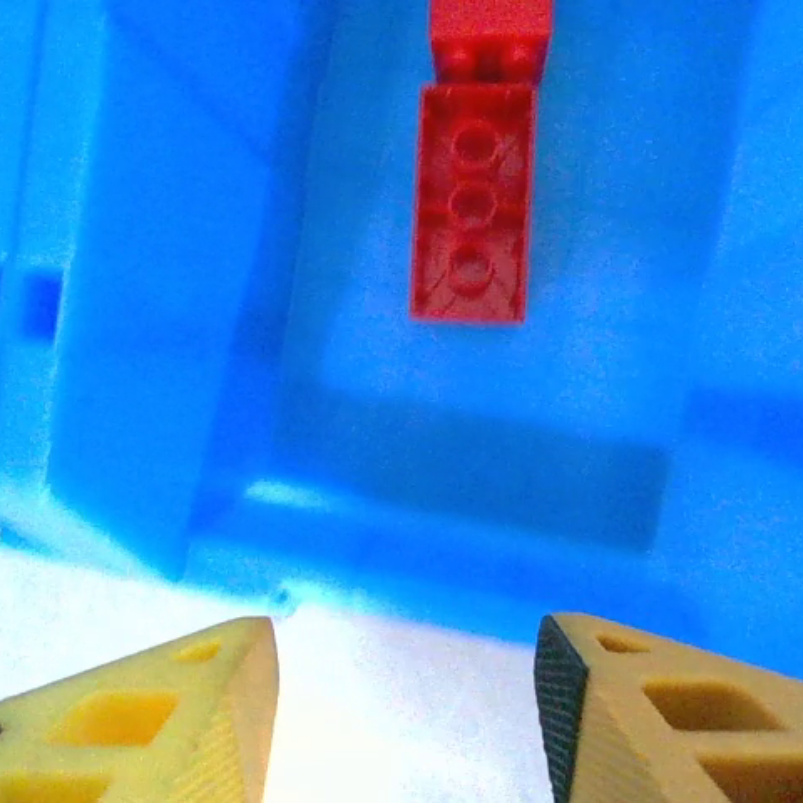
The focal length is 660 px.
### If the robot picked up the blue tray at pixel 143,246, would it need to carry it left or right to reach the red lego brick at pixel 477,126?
Right

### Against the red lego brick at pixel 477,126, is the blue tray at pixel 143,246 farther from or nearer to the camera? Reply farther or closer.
Closer

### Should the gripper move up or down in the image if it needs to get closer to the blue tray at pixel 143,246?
Up

